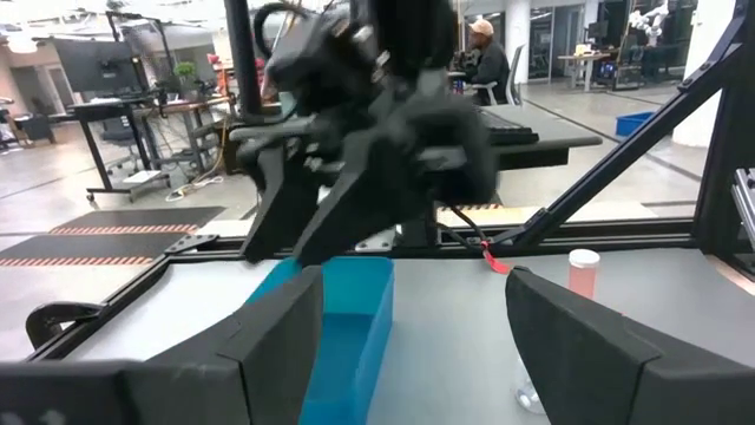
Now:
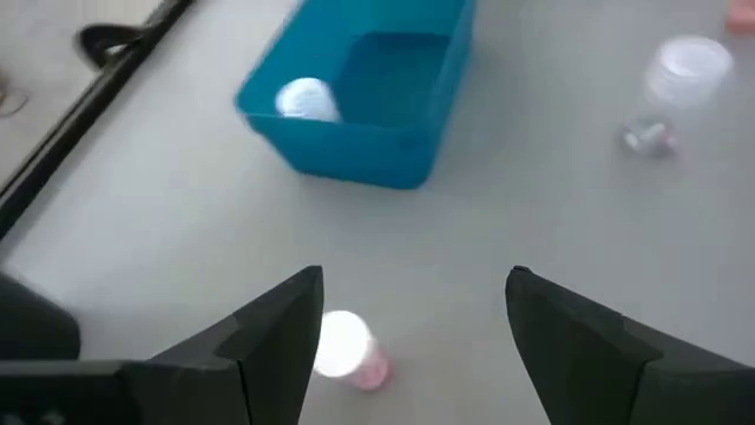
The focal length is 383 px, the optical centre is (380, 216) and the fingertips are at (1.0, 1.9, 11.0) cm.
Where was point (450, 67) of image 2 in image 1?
[370, 343]
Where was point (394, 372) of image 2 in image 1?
out of view
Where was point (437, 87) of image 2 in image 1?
[362, 362]
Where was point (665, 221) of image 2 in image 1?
out of view
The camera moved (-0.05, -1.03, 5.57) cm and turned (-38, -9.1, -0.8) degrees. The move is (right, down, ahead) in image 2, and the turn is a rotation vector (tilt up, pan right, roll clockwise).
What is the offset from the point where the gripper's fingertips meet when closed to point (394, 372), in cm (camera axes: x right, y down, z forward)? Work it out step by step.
Same point in image 1: out of view, so can't triangulate
Depth ≈ 19.4 cm
Right of the camera = (x − centre x) × depth / focal length = (394 − 380) × 19.4 / 383 = 0.7 cm
Down from the camera = (y − centre y) × depth / focal length = (372 − 216) × 19.4 / 383 = 7.9 cm
Offset = (right, down, depth) − fingertips = (0.7, 7.9, 19.4) − (1.0, 1.9, 11.0) = (-0.3, 6.0, 8.4) cm
Would closing now pinch that exact spot? no
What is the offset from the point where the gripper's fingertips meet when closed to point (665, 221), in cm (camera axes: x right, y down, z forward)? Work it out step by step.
Same point in image 1: out of view, so can't triangulate
Depth ≈ 20.9 cm
Right of the camera ≈ 15.8 cm
Down from the camera ≈ 0.3 cm
Offset = (right, down, depth) − fingertips = (15.8, 0.3, 20.9) − (1.0, 1.9, 11.0) = (14.8, -1.6, 9.9) cm
Would closing now pinch that exact spot? no
